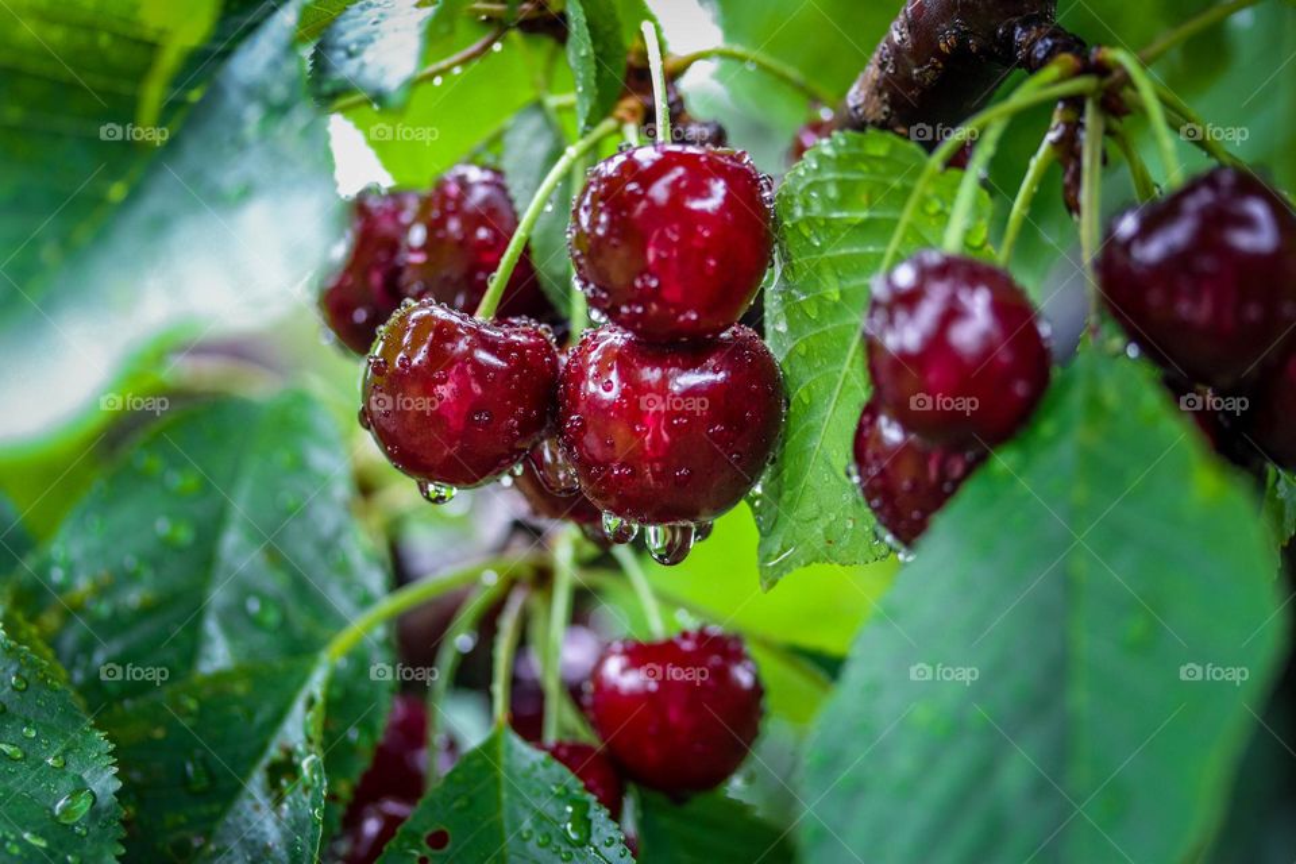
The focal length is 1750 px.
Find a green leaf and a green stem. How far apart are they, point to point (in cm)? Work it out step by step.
Green leaf: pixel (828, 335), depth ≈ 20.2 cm
Green stem: pixel (956, 143), depth ≈ 17.8 cm
Gap in the image plane ≈ 2.1 cm
Depth gap = 20.2 − 17.8 = 2.4 cm
Total distance = √(gap in the image plane² + depth gap²) = √(2.1² + 2.4²) = 3.2 cm
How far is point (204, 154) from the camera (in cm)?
26.9
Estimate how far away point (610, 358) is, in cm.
20.6
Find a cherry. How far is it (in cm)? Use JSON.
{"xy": [670, 421], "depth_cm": 20.2}
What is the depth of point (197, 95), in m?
0.268
